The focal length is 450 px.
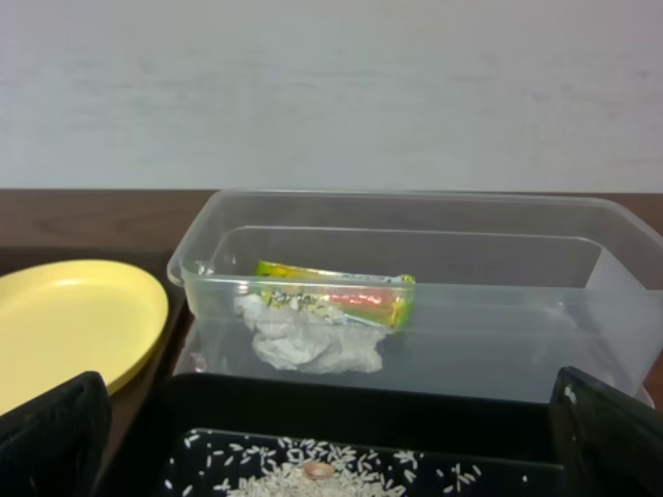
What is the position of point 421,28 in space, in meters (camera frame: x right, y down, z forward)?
(0.104, -0.254, 0.516)

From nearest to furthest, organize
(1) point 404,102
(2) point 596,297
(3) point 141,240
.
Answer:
(2) point 596,297 < (3) point 141,240 < (1) point 404,102

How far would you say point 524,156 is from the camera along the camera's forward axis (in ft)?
1.957

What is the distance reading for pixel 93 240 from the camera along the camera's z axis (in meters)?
0.487

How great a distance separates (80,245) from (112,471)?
0.324 metres

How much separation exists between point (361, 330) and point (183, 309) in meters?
0.167

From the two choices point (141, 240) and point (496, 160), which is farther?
point (496, 160)

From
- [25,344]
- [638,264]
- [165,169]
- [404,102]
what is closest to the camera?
[638,264]

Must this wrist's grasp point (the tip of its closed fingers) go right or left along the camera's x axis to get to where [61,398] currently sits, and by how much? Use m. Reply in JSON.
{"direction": "left", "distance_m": 0.046}

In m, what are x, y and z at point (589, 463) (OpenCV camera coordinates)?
(0.048, 0.040, 0.084)

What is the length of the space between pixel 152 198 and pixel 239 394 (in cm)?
40.0

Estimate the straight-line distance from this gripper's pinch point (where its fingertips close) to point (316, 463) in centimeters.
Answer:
19.1

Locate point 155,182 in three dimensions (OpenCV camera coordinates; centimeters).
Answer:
(-24.2, -9.0, 60.9)

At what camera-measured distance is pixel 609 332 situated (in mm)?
270

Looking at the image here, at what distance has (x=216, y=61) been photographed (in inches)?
20.89

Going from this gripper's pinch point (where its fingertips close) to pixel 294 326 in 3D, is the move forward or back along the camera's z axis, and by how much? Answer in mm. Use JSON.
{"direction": "forward", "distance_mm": 189}

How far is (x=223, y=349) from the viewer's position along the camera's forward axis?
30.3cm

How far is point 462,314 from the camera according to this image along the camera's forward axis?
268 mm

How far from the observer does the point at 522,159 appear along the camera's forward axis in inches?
23.58

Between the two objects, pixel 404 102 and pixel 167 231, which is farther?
pixel 404 102

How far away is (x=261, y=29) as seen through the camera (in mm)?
514

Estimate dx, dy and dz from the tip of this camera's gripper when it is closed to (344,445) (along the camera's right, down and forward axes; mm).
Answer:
(10, 86, 178)

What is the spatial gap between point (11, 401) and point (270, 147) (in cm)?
39.9

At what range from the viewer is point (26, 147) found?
1.899 feet

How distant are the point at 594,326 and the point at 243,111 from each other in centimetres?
45.3

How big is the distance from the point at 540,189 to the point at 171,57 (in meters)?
0.510
